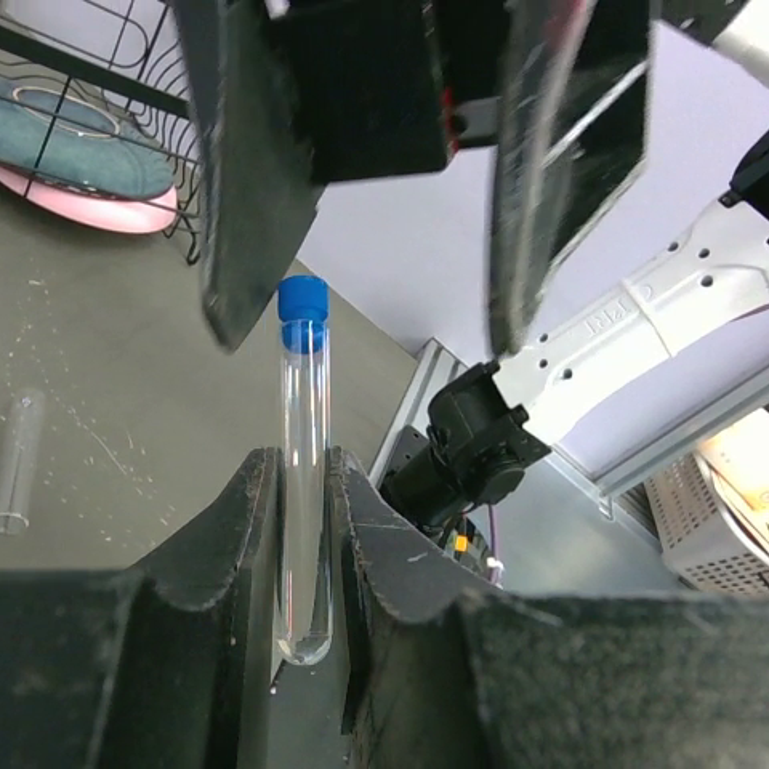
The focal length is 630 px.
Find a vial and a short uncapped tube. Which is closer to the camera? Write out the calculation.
Vial: pixel (303, 377), depth ≈ 14.4 cm
Short uncapped tube: pixel (18, 467), depth ≈ 37.9 cm
Compare the depths: 14.4 < 37.9
Answer: vial
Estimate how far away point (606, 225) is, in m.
0.690
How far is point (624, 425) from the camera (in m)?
0.791
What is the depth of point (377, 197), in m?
0.756
